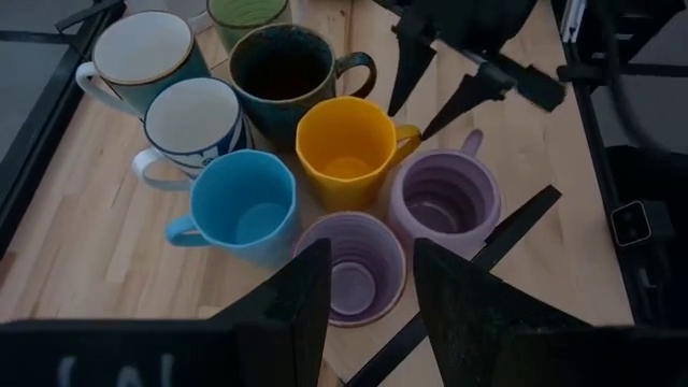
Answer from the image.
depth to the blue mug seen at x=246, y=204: 358 millimeters
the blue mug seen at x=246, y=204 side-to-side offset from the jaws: Left: 114 millimeters
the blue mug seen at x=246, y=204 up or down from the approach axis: Down
